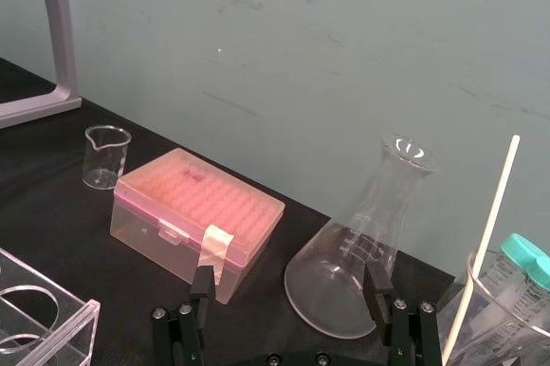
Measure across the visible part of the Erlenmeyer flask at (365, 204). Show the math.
Real size ≈ 15.7 cm
Edge pixels: (318, 329), (392, 136)
Apparent size = √((392 - 318)² + (329 - 136)²) = 207 px
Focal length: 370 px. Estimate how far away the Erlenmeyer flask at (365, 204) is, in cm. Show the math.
Depth = focal length · real size / apparent size = 370 · 15.7 / 207 = 28.1 cm
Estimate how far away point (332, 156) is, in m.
0.685
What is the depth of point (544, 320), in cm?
23.5
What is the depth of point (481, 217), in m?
0.633
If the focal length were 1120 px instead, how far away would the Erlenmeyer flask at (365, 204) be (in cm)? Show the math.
Depth = focal length · real size / apparent size = 1120 · 15.7 / 207 = 84.9 cm
